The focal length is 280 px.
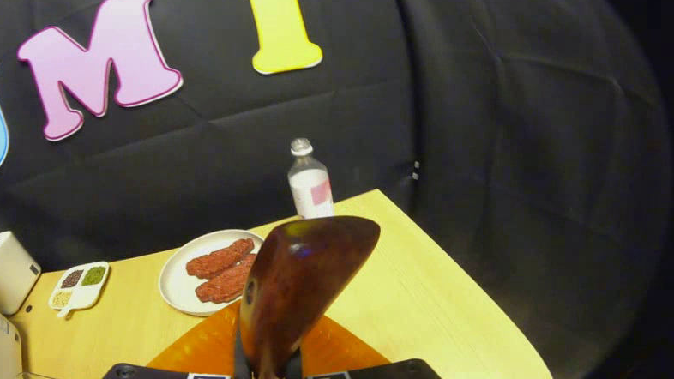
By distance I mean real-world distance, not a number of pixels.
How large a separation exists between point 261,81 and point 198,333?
1.805 ft

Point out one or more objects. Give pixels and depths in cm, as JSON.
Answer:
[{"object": "wooden spoon", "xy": [297, 285], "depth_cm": 6.7}]

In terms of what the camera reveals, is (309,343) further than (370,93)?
No

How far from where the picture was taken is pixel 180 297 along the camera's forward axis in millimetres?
356

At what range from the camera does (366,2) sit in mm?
541

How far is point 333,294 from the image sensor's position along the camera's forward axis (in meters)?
0.072

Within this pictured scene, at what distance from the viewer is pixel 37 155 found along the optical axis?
12.71 inches

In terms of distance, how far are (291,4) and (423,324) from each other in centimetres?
69.4

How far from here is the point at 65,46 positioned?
0.267 meters

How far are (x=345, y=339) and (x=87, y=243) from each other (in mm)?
727

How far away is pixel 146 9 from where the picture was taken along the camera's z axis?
0.331 metres

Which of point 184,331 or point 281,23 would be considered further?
point 281,23

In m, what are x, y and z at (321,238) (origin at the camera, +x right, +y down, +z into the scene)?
(-0.004, 0.015, 0.072)

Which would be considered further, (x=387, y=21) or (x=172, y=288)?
(x=387, y=21)

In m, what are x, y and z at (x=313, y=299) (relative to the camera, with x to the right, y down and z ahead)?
(-0.005, 0.034, 0.069)

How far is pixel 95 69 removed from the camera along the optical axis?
0.333 meters

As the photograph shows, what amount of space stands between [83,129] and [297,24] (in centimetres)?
53.8

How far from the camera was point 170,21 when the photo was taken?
373 millimetres
